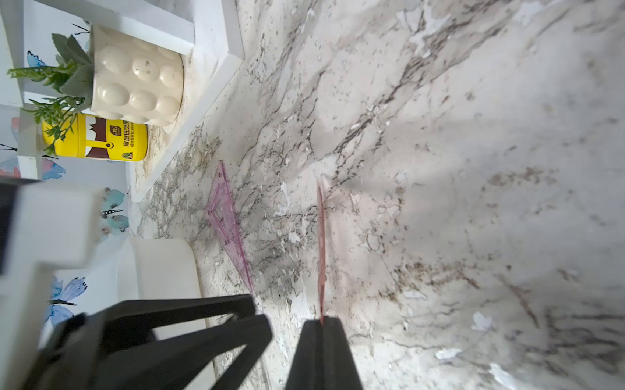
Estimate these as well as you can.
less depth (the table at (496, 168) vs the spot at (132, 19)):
The table at (496, 168).
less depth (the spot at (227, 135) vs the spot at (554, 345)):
The spot at (554, 345).
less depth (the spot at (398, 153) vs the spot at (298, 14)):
The spot at (398, 153).
